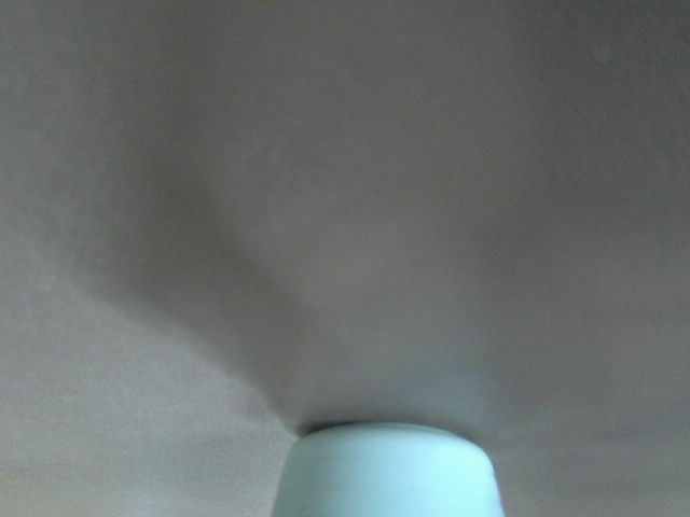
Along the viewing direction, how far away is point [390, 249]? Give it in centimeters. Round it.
6 centimeters, roughly.
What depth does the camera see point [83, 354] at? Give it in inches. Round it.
Estimated at 4 inches.
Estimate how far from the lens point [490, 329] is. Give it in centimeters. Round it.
It's 8 centimeters away.
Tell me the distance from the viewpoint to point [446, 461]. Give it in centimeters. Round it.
The depth is 12 centimeters.
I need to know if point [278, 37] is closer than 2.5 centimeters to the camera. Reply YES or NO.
NO
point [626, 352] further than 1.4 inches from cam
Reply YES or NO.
YES
